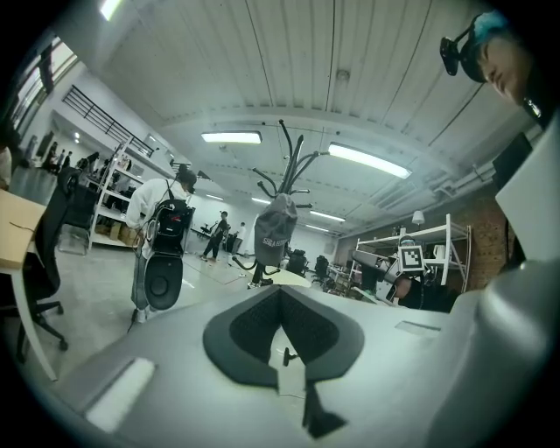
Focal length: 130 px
What depth would a depth sensor at the camera report for point (338, 189)? Reply in plain English.
Somewhere near 3.18 m.
How far is it from point (206, 144) over to point (196, 144)? Reply in plain English.
I'd say 0.35 m.
What distance separates point (234, 273) from the camera? Reply in plain English.
Its depth is about 3.46 m.
Let me know the depth of point (325, 187). Reply in plain English.
That's 3.24 m.
